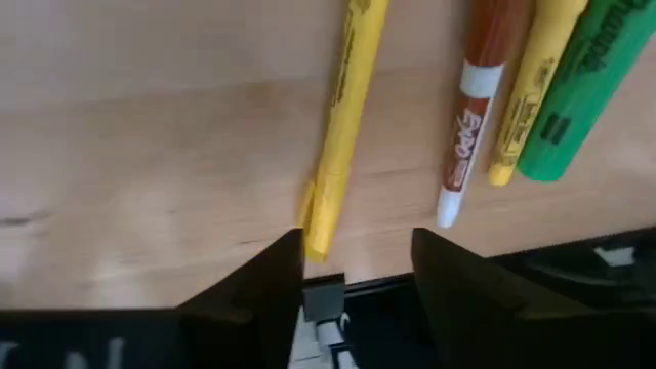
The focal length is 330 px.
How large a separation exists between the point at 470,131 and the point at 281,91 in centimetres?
6.9

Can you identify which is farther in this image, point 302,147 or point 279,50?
point 302,147

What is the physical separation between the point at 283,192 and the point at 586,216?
0.655 ft

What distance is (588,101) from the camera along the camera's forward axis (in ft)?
0.352

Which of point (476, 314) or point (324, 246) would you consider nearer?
point (476, 314)

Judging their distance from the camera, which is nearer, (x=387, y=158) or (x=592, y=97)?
(x=592, y=97)

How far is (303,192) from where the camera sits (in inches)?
5.65

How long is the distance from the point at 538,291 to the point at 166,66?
0.105 m

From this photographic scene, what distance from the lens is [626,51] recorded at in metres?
0.093

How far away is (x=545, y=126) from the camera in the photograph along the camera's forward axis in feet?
0.393

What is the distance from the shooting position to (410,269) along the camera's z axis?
0.745ft

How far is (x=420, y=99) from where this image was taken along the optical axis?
0.116 m

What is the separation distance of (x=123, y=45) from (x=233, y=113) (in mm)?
34

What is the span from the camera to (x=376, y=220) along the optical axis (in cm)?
17.2

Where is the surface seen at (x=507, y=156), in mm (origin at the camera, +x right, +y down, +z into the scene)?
(73, -13, 137)

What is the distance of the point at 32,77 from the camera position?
0.087 meters

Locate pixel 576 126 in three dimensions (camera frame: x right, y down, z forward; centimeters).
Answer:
(8.7, -2.2, 11.6)

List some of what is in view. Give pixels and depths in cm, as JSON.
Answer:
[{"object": "yellow marker", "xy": [346, 113], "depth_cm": 10.5}, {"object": "brown-and-white marker", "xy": [470, 113], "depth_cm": 11.3}]
